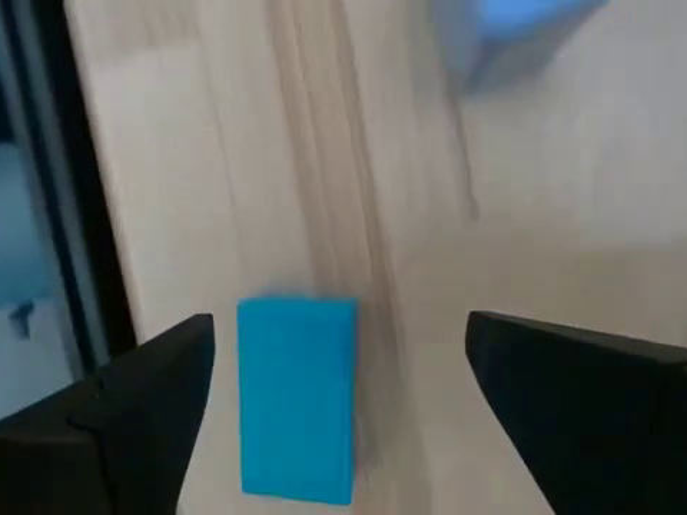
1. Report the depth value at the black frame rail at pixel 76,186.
15.6 cm.
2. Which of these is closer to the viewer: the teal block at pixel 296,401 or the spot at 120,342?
The teal block at pixel 296,401.
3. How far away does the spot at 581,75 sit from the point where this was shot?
13.0 cm.
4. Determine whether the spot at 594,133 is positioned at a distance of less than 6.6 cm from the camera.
No.
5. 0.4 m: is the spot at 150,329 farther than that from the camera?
No.
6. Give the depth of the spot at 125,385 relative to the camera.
6.7 cm.
